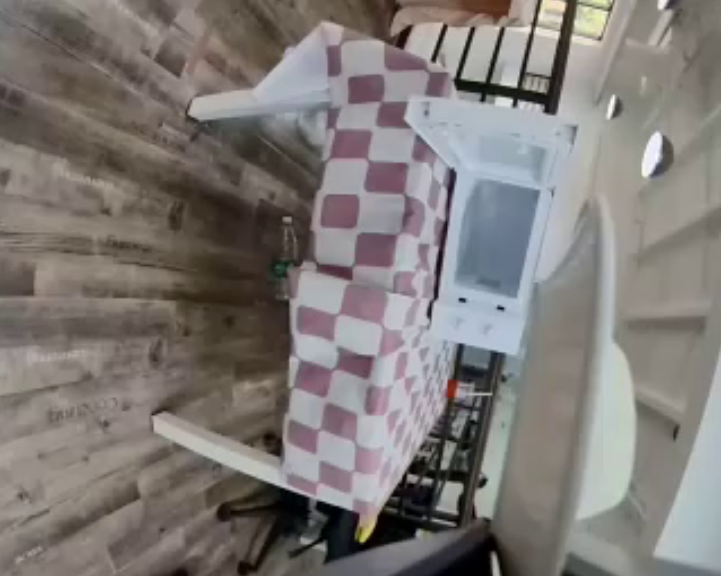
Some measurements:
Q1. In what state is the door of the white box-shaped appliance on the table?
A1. The door of the appliance is open.

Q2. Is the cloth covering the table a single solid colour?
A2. No, it is checked.

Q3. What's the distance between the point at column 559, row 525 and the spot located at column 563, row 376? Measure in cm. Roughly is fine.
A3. approximately 4 centimeters

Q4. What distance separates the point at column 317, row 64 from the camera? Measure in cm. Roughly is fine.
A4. approximately 79 centimeters

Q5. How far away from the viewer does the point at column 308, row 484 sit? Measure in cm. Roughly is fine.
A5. approximately 80 centimeters

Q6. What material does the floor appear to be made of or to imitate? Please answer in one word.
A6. Wood

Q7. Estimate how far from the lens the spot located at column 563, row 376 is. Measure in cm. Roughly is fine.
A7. approximately 7 centimeters

